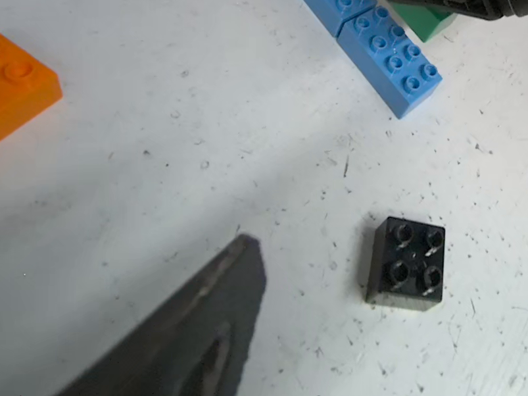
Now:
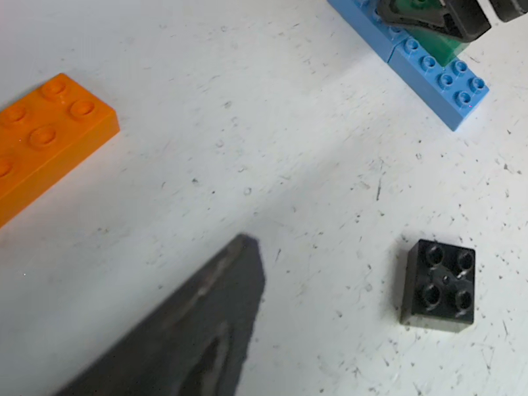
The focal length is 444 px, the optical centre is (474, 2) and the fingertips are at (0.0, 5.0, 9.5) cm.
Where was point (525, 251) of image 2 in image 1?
[495, 230]
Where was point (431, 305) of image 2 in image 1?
[398, 283]
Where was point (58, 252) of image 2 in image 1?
out of view
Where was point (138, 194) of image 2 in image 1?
[82, 165]
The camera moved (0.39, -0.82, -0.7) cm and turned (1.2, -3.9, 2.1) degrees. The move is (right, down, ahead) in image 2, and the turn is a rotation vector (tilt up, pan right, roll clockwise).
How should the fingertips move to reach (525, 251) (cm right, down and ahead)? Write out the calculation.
Match in image 1: (495, 230)
Lens distortion: small, but non-square pixels can throw off triangulation
Estimated depth: about 26.5 cm
Right of the camera: about 3.1 cm
Down from the camera: about 14.0 cm
From the fingertips = (right, down, depth) - fingertips = (3.1, 14.0, 26.5) - (0.0, 5.0, 9.5) = (3.1, 9.0, 17.0) cm
Between the fingers? no
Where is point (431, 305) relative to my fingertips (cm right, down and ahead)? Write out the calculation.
Match in image 1: (398, 283)
Lens distortion: small
With the camera's turn undone = (398, 283) rotated by (-1.2, 3.9, -2.1) degrees = (438, 296)
Parallax in y = 296 - 305 = -9 px, too small to triangulate
Estimated depth: about 20.5 cm
Right of the camera: about -2.0 cm
Down from the camera: about 13.2 cm
From the fingertips = (right, down, depth) - fingertips = (-2.0, 13.2, 20.5) - (0.0, 5.0, 9.5) = (-2.0, 8.2, 11.0) cm
Between the fingers? no
